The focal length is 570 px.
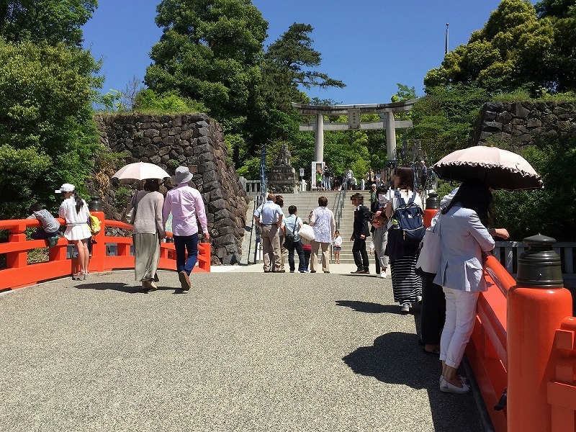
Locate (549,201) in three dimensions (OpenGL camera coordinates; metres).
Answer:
(5.67, 0.32, -12.34)

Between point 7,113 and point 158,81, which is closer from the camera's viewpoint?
point 7,113

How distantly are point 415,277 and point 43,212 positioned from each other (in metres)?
5.94

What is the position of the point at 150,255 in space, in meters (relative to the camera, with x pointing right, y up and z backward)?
(-2.02, -0.59, -8.41)

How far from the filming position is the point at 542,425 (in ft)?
8.31

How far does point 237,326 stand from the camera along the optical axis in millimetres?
6137

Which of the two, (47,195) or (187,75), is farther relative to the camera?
(187,75)

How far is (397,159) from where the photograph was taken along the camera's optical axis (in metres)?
37.2

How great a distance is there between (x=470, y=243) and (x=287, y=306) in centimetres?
361

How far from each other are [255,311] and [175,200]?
7.82 ft

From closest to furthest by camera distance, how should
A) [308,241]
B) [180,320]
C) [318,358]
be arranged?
[318,358]
[180,320]
[308,241]

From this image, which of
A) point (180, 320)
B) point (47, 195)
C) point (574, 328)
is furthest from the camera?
point (47, 195)

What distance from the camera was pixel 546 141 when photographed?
17.5 metres

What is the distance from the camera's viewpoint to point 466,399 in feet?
13.2

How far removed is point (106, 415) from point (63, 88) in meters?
13.7

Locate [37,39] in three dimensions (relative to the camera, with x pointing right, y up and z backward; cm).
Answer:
(-892, 626, -2027)

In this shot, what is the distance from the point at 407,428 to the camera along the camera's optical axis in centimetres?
358

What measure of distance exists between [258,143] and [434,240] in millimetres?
34102

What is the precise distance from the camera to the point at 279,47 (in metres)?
43.8

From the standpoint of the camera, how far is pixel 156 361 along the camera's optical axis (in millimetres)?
4953

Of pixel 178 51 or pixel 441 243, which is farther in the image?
pixel 178 51

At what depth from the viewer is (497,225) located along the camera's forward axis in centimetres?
1336

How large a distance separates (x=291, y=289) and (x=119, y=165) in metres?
13.5
